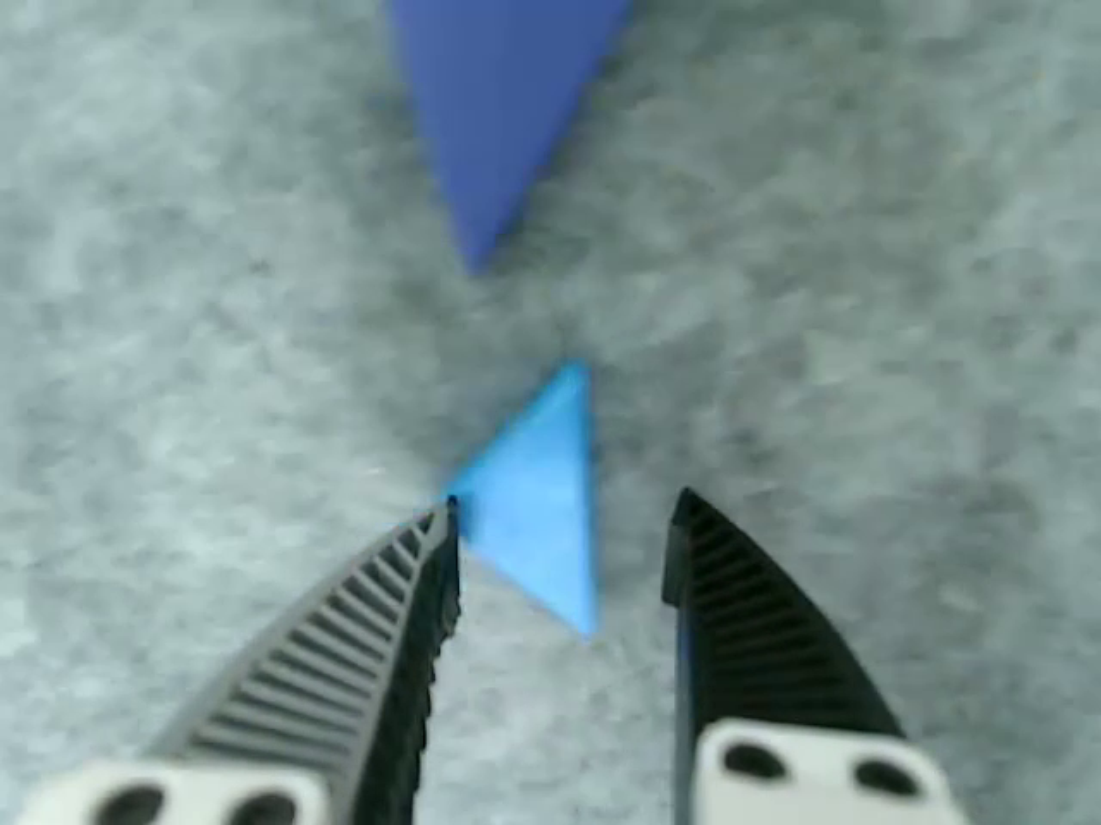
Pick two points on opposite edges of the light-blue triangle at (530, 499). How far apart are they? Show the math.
True size: about 2.0 cm
Edge pixels: (462, 501), (592, 498)
Size in the image = sqrt((592 - 462)^2 + (501 - 498)^2) = 130 px
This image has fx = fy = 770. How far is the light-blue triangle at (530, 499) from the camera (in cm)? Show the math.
Depth = focal length * true size / size in the image = 770 * 2.0 / 130 = 11.8 cm
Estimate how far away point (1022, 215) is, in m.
0.111
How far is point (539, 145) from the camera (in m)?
0.097
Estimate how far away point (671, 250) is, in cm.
11.1
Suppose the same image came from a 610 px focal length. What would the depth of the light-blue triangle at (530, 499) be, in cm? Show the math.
Depth = focal length * true size / size in the image = 610 * 2.0 / 130 = 9.4 cm
